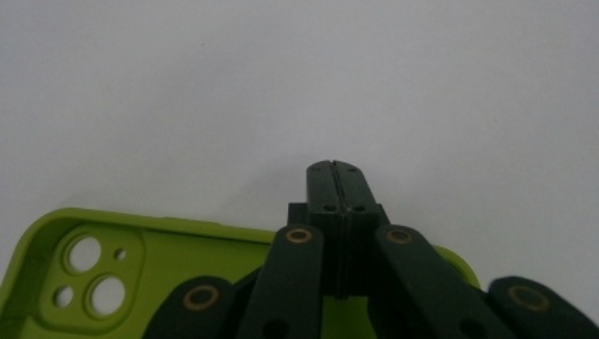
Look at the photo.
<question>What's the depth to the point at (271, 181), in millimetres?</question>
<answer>Maybe 120 mm.</answer>
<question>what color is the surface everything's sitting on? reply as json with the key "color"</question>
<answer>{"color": "white"}</answer>
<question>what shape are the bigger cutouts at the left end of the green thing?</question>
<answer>round</answer>
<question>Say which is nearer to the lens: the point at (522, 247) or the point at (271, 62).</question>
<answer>The point at (522, 247) is closest.</answer>
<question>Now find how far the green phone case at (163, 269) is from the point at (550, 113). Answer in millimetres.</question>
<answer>167 mm or so.</answer>
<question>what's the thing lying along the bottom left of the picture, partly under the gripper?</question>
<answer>a phone case</answer>
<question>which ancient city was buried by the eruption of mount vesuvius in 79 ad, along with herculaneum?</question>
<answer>it was the roman city of pompeii.</answer>
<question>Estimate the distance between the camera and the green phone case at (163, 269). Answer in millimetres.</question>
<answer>Its depth is about 110 mm.</answer>
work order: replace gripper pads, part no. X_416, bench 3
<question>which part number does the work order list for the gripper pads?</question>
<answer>X_416</answer>
